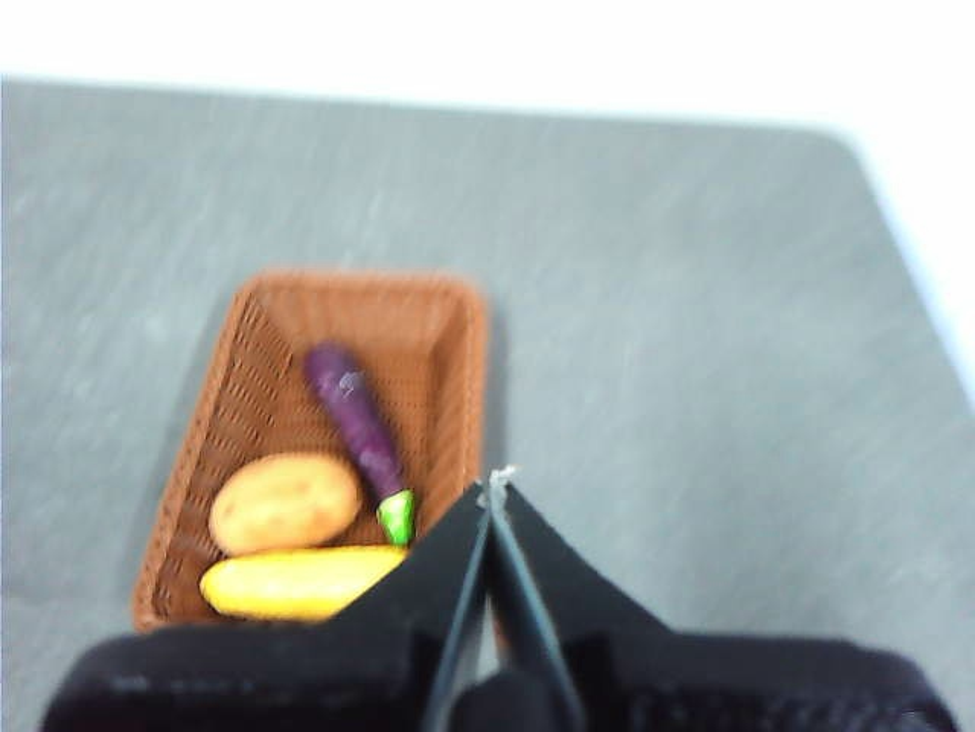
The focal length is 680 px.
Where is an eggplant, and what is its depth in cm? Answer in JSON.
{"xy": [358, 429], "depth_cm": 47.8}
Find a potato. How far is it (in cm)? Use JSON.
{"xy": [285, 500], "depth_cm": 42.2}
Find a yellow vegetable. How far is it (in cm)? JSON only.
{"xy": [297, 580], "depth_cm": 41.2}
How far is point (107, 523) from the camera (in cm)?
48.2
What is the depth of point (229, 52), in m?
0.766
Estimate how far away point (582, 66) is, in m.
0.751
